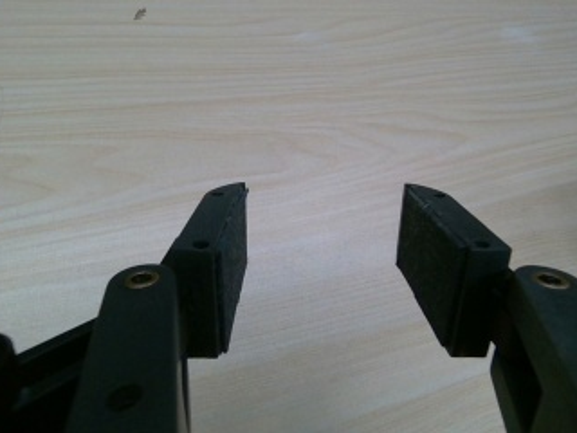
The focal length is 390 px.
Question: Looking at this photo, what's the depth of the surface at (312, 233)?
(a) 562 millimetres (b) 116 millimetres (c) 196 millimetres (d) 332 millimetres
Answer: (c)

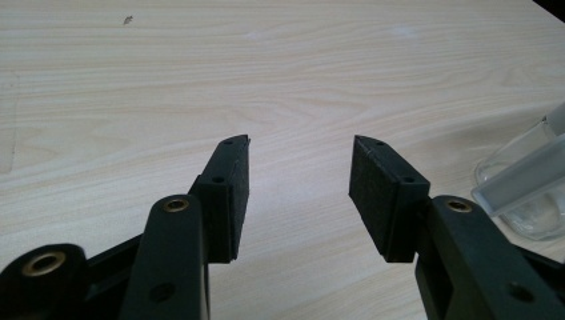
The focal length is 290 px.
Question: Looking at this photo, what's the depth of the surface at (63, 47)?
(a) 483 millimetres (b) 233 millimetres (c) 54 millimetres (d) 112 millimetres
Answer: (b)

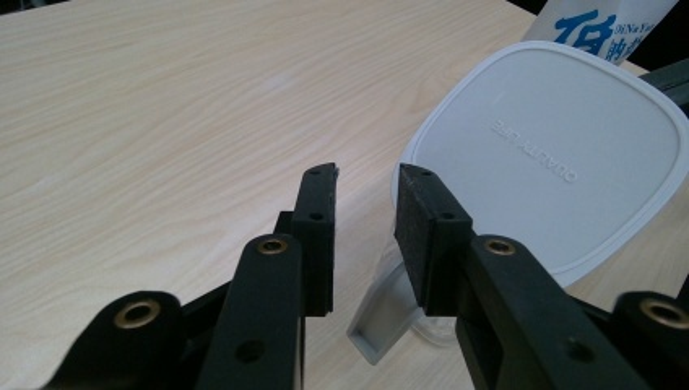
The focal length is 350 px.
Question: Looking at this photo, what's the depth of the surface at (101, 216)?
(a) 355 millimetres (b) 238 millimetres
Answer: (b)

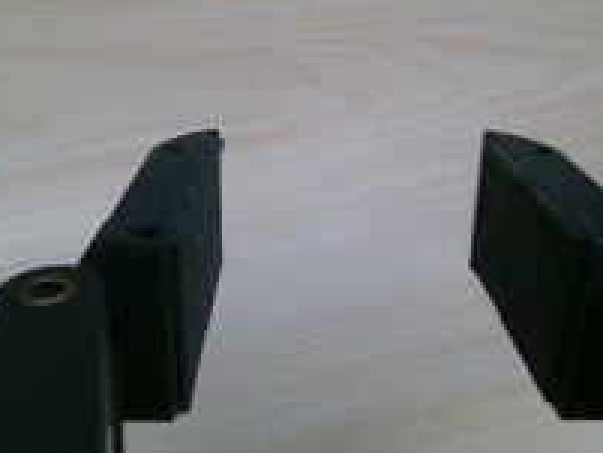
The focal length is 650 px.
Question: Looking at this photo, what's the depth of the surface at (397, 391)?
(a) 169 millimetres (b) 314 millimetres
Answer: (a)

